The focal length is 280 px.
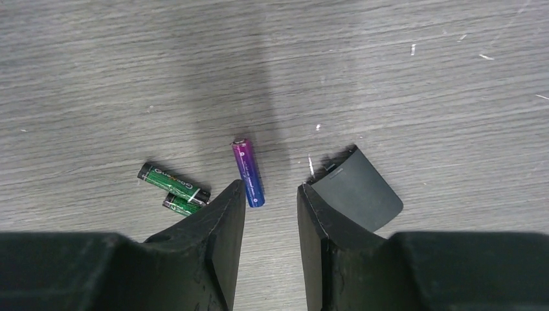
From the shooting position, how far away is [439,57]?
0.149 metres

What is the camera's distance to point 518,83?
156mm

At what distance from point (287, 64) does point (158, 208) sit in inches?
4.73

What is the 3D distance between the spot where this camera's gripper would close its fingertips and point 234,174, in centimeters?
3.2

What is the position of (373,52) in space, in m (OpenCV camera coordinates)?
(0.051, -0.055, 0.146)

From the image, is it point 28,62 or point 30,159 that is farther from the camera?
point 30,159

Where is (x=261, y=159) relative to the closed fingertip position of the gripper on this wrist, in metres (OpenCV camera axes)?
(-0.006, -0.015, 0.019)

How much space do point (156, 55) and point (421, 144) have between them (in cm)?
15.8

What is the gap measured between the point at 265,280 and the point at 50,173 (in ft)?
0.516

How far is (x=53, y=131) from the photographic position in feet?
0.512

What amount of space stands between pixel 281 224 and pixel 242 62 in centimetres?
10.6

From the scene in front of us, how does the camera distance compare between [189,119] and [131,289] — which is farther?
[189,119]

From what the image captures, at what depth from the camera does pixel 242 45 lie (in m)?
0.142

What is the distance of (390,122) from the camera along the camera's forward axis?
0.162m

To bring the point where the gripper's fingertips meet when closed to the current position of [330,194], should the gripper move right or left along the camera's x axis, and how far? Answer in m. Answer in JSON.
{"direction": "right", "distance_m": 0.037}

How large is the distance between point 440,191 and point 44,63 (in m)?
0.241

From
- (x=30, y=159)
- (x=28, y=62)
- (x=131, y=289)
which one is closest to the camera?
(x=131, y=289)

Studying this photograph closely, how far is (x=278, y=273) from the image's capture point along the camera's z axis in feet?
0.677

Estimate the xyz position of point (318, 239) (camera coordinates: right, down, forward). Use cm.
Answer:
(1.1, 2.2, 7.3)

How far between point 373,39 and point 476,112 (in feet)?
0.255

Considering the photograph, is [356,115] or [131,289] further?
[356,115]

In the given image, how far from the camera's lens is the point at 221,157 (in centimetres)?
16.7

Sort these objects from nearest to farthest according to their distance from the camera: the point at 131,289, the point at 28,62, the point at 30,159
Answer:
the point at 131,289 < the point at 28,62 < the point at 30,159

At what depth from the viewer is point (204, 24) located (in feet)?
0.451

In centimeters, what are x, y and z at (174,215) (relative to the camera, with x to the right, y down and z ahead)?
(-6.6, 3.8, 18.2)

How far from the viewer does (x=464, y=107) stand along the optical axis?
0.526ft

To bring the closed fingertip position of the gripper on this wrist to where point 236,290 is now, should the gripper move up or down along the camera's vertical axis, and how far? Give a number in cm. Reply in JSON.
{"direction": "down", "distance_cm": 8.5}
